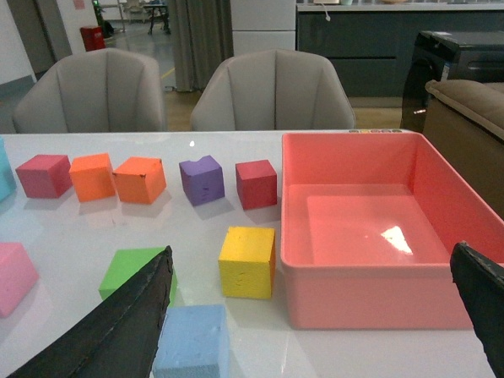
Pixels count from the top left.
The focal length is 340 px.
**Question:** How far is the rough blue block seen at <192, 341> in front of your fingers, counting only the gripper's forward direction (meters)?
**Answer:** Approximately 0.105 meters.

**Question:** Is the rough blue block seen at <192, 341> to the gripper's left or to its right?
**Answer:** The answer is left.

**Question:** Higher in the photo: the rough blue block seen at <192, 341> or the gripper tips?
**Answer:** The gripper tips are higher in the photo.

